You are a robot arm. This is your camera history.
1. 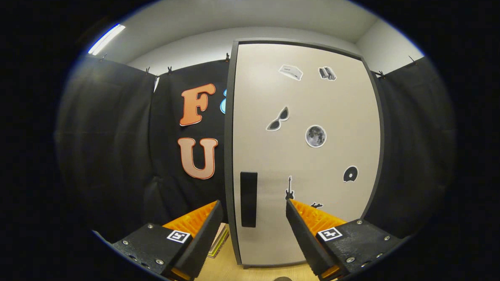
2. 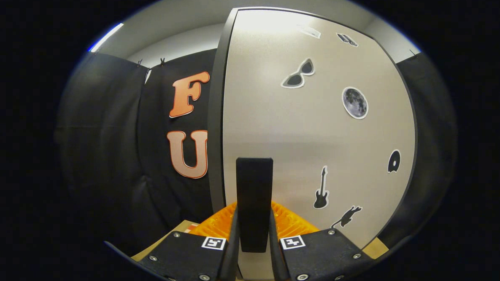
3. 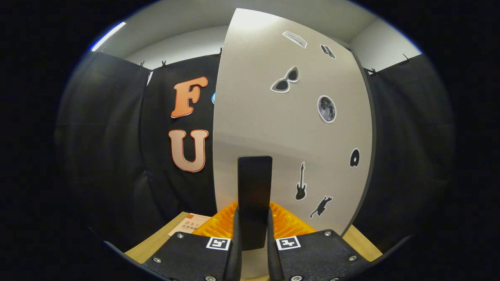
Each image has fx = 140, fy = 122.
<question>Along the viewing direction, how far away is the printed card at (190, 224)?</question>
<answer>approximately 47.6 cm</answer>
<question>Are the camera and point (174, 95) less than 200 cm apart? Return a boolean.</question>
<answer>true</answer>
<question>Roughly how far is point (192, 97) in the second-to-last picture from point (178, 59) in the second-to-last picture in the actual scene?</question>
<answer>approximately 51.9 cm</answer>
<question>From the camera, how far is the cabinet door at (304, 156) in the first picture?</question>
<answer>approximately 24.4 cm</answer>
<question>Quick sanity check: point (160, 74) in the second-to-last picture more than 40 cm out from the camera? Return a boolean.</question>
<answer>true</answer>
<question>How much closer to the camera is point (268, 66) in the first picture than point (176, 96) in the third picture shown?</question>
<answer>55.9 cm</answer>
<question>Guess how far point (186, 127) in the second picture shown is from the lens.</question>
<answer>approximately 72.4 cm</answer>
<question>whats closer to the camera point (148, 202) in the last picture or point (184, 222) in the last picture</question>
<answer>point (184, 222) in the last picture</answer>
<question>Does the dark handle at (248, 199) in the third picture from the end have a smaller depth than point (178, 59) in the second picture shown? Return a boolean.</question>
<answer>true</answer>
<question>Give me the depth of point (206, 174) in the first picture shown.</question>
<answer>approximately 81.9 cm</answer>
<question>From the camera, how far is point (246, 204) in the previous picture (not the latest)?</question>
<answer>approximately 10.7 cm</answer>
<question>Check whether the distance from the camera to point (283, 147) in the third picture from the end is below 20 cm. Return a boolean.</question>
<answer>false</answer>
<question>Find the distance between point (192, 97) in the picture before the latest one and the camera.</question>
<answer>approximately 73.8 cm</answer>
